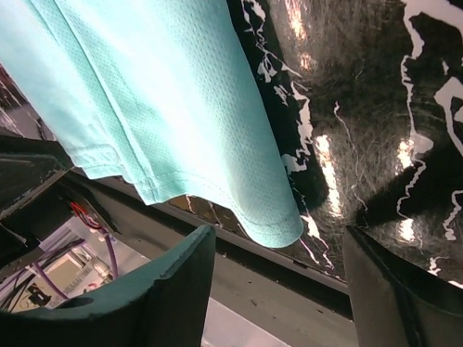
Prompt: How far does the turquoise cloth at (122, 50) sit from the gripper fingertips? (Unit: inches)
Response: 4.0

